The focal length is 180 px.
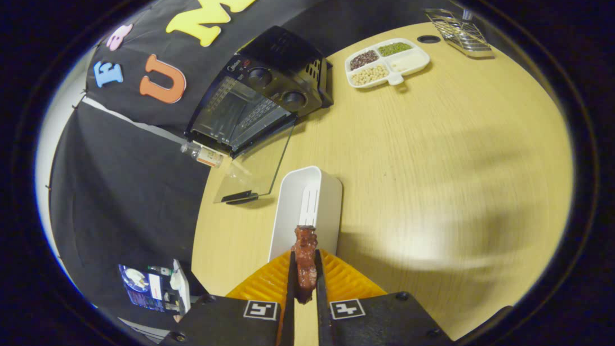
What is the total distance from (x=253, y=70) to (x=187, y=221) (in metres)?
1.156

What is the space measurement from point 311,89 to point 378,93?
0.112 meters

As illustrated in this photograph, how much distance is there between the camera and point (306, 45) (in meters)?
0.336

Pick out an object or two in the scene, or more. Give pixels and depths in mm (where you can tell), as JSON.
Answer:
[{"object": "white rectangular tray", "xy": [324, 195], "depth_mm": 195}, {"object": "pale wood counter", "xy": [448, 161], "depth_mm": 144}, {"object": "wire rack", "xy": [460, 31]}, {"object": "small bottle", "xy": [203, 154], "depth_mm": 654}, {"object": "white divided dish", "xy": [389, 61], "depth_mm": 240}, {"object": "black toaster oven", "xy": [273, 82], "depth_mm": 247}]

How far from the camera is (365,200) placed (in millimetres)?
198

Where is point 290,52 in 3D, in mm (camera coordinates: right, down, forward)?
(-32, -275, 278)

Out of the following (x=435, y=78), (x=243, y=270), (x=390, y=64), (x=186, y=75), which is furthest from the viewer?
(x=186, y=75)

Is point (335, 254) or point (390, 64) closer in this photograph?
point (335, 254)

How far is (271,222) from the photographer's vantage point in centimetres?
30.3

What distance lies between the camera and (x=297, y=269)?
10.4 cm

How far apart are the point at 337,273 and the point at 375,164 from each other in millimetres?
154

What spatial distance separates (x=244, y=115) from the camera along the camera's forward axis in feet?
1.744

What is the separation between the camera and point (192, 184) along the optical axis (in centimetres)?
98.8

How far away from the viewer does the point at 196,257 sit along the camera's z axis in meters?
0.573

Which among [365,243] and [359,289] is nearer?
[359,289]

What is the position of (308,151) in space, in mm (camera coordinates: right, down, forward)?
(3, -44, 320)

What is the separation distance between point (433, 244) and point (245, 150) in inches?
18.17

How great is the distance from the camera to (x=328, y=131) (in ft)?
1.015
